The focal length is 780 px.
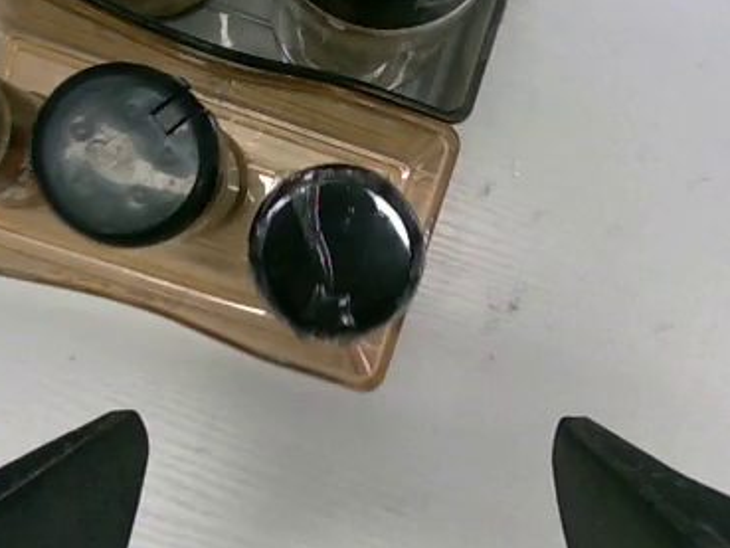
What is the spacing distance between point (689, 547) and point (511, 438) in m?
0.21

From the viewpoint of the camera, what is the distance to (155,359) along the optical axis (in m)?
0.28

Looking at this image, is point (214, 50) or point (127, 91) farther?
point (214, 50)

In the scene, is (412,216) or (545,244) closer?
(412,216)

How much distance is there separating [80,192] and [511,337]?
0.17m

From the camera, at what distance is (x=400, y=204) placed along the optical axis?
0.18m

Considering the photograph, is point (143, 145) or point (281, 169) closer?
point (143, 145)

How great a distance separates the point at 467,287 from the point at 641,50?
109 mm

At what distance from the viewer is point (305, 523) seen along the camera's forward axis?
286 millimetres

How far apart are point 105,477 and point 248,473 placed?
0.16 meters

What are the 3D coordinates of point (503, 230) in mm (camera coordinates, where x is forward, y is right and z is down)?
(289, 51, -16)

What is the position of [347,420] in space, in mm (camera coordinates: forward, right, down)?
(286, -7, 55)

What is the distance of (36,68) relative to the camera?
27.4 centimetres

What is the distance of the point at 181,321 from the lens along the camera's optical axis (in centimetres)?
28.1

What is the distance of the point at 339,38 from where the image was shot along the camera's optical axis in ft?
0.68

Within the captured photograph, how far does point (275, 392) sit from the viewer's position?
0.28 meters

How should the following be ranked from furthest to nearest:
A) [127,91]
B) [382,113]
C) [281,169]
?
[281,169] > [382,113] > [127,91]

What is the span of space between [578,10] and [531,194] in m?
0.07

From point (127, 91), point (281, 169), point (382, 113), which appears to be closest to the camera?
point (127, 91)

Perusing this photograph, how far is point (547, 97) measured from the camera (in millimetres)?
289

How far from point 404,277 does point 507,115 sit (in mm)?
134

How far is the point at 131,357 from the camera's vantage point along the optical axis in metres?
0.28

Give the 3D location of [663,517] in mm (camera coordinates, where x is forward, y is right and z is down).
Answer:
(90, 36, 29)
